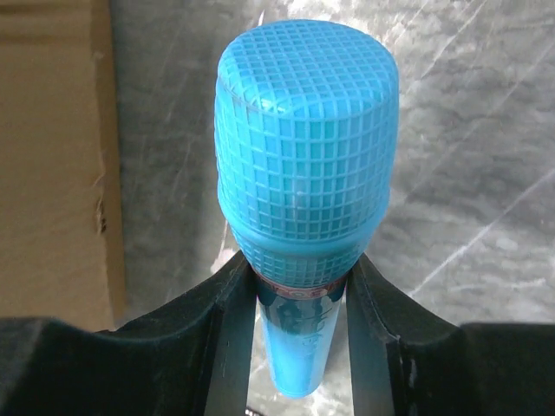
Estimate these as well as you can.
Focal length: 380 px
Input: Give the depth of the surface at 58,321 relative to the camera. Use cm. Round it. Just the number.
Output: 4
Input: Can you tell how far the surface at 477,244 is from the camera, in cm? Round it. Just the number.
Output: 18
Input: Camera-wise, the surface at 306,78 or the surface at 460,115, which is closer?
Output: surface at 306,78
